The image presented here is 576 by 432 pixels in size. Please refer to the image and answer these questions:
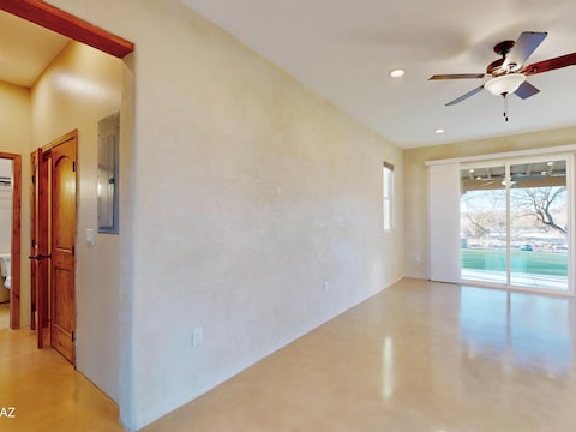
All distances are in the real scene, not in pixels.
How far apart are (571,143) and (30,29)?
23.2 ft

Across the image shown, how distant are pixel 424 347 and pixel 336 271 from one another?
1.38 metres

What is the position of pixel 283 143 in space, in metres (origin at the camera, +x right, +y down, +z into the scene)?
(-0.03, -0.74, 3.11)

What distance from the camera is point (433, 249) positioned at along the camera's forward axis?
6.03 metres

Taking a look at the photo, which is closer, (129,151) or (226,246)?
(129,151)

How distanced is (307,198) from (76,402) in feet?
8.44

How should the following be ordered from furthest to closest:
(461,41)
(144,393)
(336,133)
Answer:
(336,133) > (461,41) > (144,393)

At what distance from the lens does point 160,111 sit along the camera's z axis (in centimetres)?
204

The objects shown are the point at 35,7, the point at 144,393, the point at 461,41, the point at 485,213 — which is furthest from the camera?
the point at 485,213

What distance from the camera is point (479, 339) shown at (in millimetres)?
3125

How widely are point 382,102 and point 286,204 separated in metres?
1.96

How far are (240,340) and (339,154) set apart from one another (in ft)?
8.63

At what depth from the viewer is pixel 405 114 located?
4.26m

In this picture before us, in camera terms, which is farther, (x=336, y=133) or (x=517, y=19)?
(x=336, y=133)

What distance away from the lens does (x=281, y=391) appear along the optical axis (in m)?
2.30

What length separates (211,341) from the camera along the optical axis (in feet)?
7.86

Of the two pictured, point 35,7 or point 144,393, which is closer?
point 35,7

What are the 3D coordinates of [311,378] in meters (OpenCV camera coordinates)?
(0.20, 1.32, 2.47)

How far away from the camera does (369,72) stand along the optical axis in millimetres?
3074

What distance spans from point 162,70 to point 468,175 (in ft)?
18.8

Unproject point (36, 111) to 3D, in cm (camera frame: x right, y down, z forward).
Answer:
(-281, -118, 368)

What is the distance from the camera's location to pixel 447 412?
1.97 metres

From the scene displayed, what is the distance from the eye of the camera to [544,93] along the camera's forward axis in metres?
3.43
